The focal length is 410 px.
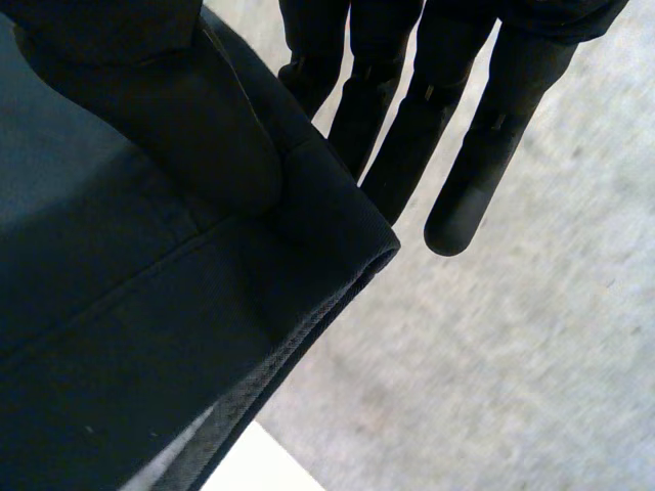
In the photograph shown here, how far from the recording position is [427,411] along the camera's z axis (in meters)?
0.570

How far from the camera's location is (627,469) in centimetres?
52.5

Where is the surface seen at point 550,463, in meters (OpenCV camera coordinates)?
(0.307, 0.301, 0.541)

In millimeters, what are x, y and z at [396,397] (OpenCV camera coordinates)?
(104, 223, 578)

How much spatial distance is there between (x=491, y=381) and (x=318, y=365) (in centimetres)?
24.4

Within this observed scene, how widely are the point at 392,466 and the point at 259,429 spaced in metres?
0.202

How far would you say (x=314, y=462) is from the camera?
598 millimetres

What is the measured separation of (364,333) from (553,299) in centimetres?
26.1

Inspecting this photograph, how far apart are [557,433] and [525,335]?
13.8 cm

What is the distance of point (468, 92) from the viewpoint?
1.847ft

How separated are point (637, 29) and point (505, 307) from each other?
406 millimetres

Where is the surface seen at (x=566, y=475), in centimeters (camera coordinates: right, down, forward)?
(32.7, 31.4, 53.8)

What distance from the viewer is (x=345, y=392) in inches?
23.25

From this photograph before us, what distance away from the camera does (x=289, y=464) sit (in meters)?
0.582

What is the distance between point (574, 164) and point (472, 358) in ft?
0.980

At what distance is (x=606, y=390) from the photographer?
1.739ft

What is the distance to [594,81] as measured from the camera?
0.535 meters

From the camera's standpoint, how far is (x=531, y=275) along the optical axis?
21.57 inches
